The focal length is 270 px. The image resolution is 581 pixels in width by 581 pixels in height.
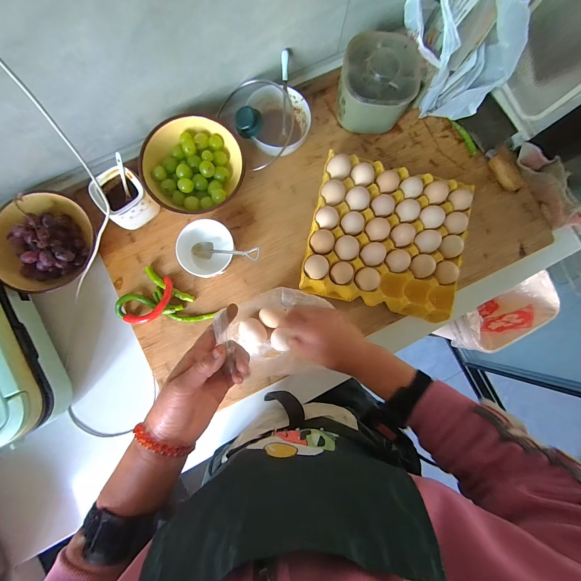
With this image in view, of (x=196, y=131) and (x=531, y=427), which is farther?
(x=531, y=427)

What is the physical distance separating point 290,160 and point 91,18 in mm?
337

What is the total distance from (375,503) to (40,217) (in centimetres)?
64.5

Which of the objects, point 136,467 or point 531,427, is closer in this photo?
point 136,467

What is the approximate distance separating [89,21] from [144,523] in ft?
1.866

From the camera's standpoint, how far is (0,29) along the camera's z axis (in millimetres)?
293

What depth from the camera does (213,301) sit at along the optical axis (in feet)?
1.728

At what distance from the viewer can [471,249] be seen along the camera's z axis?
57.1 cm

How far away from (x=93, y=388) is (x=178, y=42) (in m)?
0.623

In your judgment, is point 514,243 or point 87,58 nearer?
point 87,58

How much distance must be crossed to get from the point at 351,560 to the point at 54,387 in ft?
1.782

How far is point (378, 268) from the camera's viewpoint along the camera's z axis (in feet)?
1.665

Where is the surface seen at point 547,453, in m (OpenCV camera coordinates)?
(0.256, 0.162, 0.268)

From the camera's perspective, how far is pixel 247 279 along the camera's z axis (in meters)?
0.532

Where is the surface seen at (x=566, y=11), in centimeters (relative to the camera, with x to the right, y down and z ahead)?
(43.5, -44.0, 42.5)

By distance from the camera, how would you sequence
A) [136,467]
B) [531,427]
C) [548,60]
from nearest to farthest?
[136,467], [548,60], [531,427]

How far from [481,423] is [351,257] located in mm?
311

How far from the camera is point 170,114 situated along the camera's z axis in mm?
505

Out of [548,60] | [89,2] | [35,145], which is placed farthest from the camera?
[548,60]

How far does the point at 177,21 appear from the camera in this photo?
374 mm

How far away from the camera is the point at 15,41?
1.013ft

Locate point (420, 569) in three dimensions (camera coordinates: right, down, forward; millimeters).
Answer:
(74, 159, 153)

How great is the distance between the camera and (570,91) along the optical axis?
455 millimetres
